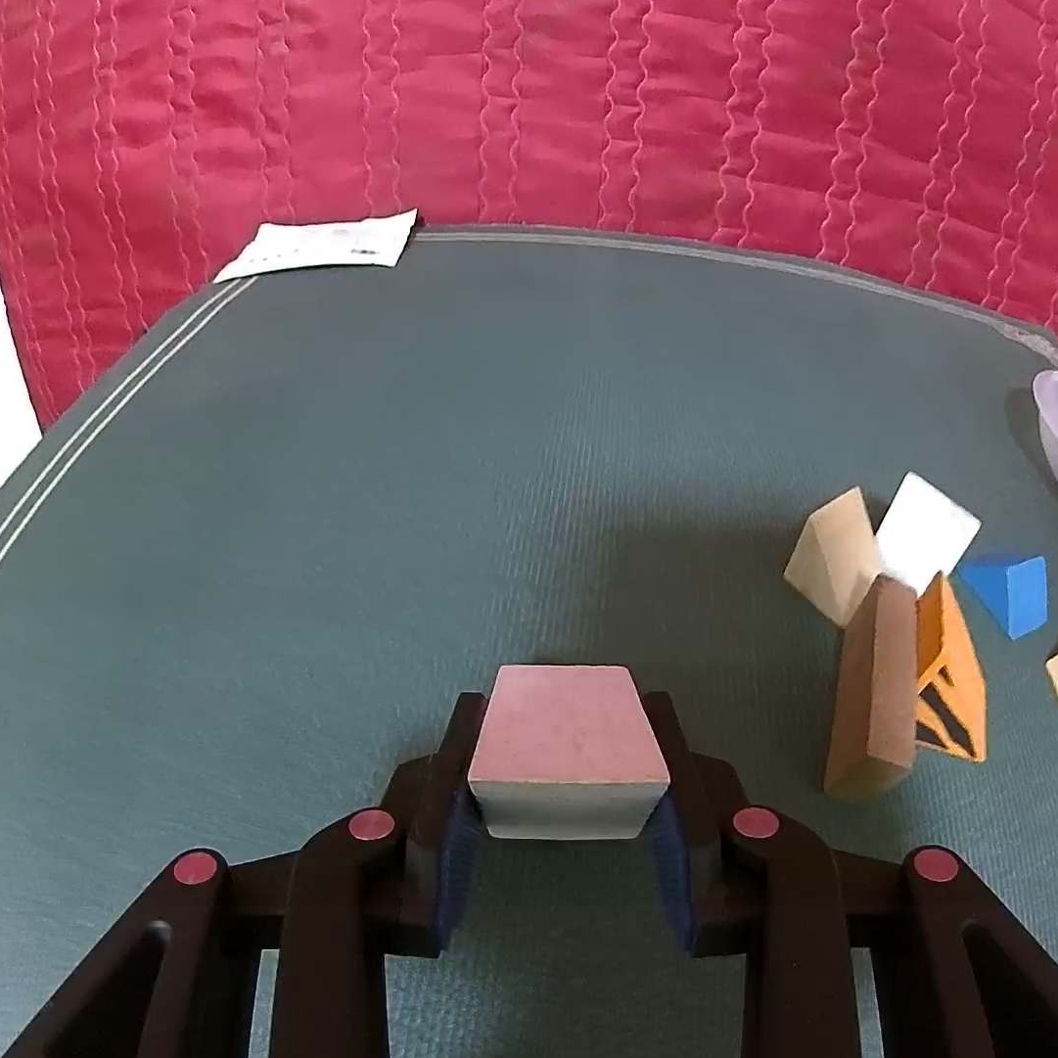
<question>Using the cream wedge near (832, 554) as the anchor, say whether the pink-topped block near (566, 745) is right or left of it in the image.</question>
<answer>Left</answer>
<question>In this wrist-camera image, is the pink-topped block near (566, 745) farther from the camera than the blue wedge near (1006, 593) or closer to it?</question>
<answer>Closer</answer>
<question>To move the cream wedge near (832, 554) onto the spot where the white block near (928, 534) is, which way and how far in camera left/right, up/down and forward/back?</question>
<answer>Right by 0.036 meters / up by 0.006 meters / back by 0.002 meters</answer>
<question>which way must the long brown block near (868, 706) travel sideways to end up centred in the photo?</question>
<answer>Left</answer>
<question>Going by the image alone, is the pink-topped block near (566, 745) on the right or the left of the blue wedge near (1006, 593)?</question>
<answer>Left</answer>
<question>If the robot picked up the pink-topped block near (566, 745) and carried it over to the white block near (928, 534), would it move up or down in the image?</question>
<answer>Up</answer>
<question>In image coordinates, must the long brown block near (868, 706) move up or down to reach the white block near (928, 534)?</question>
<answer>Up</answer>
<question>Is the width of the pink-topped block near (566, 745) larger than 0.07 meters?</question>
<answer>No</answer>
